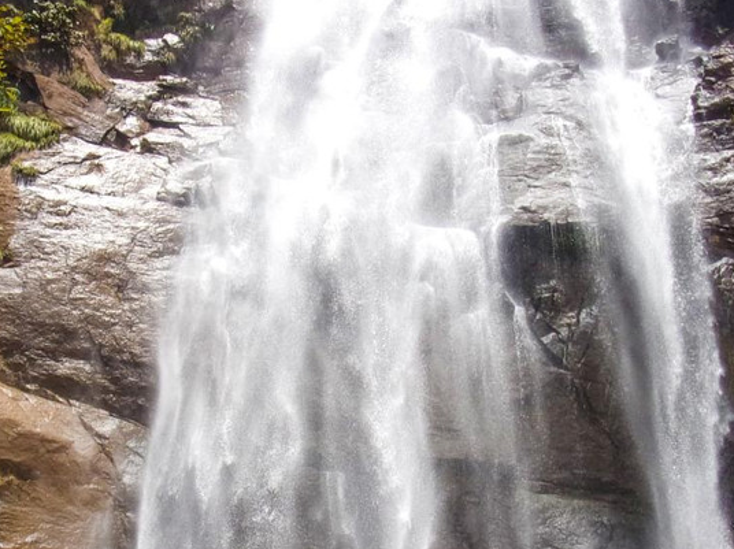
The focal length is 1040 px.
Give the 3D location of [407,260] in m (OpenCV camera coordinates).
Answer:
(0.59, -0.20, 15.72)

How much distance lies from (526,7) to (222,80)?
6192 mm

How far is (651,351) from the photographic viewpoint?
15095 mm

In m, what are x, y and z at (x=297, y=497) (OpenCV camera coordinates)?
(-0.90, 2.89, 13.36)

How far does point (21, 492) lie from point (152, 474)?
1775 millimetres

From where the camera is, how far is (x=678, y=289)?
15.6m

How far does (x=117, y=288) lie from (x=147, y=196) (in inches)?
81.0

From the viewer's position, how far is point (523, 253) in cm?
1553

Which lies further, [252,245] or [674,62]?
[674,62]

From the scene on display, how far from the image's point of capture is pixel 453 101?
18.8 metres

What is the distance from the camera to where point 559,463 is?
14.1m

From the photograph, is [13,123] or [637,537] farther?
[13,123]

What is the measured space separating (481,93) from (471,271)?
4685mm

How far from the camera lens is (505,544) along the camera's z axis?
13400mm

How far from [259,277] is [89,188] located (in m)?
3.08

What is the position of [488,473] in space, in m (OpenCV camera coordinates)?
(1.59, 2.64, 13.88)

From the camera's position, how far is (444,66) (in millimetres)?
19740

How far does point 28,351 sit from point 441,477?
5751 mm

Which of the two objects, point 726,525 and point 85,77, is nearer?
point 726,525

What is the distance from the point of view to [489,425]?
14.2 m

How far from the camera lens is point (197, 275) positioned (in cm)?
1529
